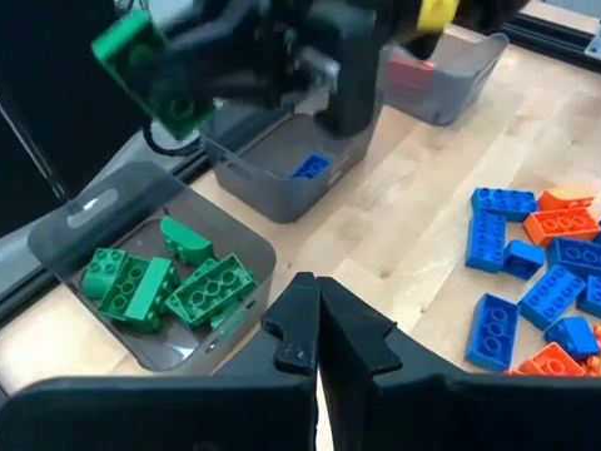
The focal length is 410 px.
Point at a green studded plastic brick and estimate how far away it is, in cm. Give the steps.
Pixel: (107, 262)
Endpoints: (89, 298), (113, 250)
Apparent span = sqrt((113 - 89)^2 + (298 - 250)^2) = 54 px
Actual span: about 5.2 cm
Depth = focal length * actual span / apparent span = 410 * 5.2 / 54 = 39.5 cm
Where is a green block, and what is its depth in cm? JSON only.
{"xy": [132, 39], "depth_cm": 20.1}
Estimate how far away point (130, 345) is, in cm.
35.8
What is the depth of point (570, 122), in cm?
56.4
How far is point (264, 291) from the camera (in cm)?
34.6
